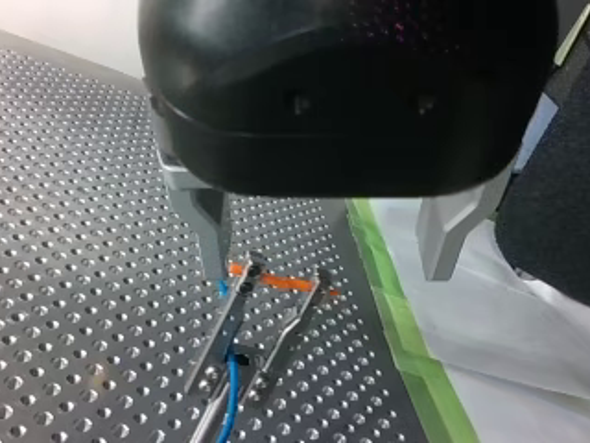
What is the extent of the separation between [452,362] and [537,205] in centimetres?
40.2

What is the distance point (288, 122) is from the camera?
83mm

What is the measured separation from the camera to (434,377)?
46.6 cm

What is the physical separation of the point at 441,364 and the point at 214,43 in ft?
1.500

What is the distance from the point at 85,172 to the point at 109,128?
0.379 ft

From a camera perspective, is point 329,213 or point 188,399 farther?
point 329,213

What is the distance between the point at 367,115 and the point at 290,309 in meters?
0.390

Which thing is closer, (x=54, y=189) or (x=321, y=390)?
(x=321, y=390)

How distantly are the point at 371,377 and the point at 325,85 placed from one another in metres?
0.383

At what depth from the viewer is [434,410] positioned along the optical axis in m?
0.427

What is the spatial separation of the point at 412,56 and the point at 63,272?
0.363m

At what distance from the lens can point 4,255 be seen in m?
0.378

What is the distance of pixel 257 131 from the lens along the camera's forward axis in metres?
0.084

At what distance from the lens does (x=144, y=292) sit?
40.6cm

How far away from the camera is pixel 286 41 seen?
7.5cm

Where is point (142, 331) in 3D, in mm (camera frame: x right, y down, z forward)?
(-101, 73, 370)

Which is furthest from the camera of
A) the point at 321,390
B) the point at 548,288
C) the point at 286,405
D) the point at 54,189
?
the point at 548,288

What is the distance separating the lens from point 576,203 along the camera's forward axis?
2.543 ft

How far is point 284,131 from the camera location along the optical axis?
0.084 metres

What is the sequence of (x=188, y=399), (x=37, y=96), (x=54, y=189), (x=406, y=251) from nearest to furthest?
(x=188, y=399) < (x=54, y=189) < (x=37, y=96) < (x=406, y=251)

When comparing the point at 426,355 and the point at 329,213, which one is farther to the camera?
the point at 329,213

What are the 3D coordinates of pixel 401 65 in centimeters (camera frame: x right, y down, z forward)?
(1.4, -2.1, 7.6)

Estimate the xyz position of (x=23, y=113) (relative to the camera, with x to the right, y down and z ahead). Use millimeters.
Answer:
(-270, -107, 557)
